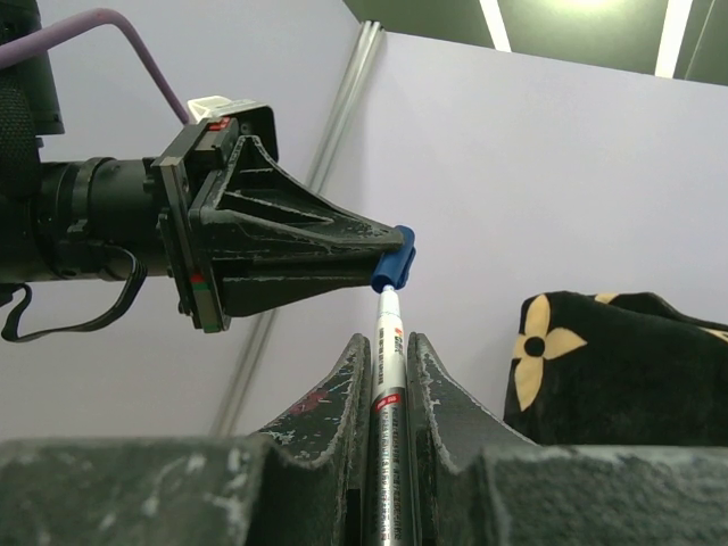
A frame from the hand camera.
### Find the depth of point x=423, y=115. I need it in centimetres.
The depth is 91.6 cm.

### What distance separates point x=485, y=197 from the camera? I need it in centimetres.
The depth is 83.9 cm.

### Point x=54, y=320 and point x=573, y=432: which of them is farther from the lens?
That's point x=54, y=320.

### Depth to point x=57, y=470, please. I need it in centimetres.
3.4 cm, roughly.

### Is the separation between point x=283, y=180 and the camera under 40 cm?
Yes

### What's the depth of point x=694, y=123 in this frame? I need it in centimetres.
It's about 70.9 cm away.

